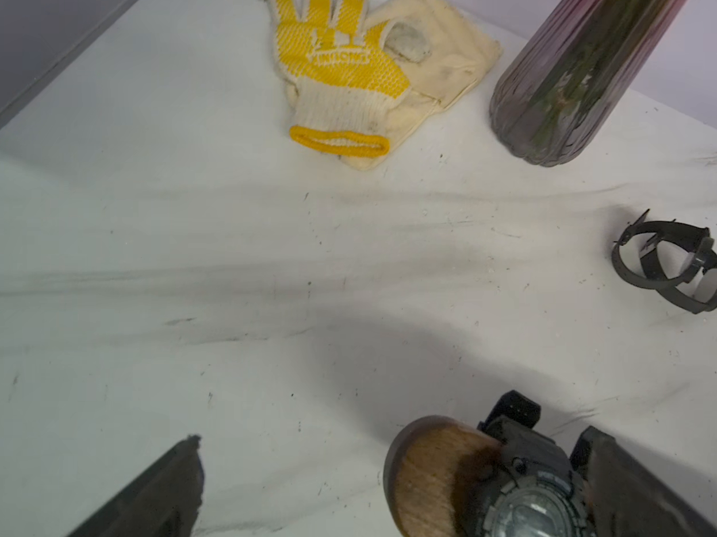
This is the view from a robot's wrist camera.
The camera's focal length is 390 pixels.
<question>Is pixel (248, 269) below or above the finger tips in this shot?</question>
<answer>In the shot, pixel (248, 269) is above the finger tips.</answer>
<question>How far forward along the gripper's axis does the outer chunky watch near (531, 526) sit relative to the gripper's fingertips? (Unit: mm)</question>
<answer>The outer chunky watch near (531, 526) is 24 millimeters ahead.</answer>
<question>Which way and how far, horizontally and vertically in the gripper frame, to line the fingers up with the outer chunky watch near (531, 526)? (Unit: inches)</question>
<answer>To center the outer chunky watch near (531, 526) on the tool axis, the gripper moves 2.0 inches to the right and 2.7 inches down.</answer>
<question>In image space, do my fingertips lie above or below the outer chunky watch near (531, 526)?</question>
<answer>In the picture, the fingertips are above the outer chunky watch near (531, 526).</answer>
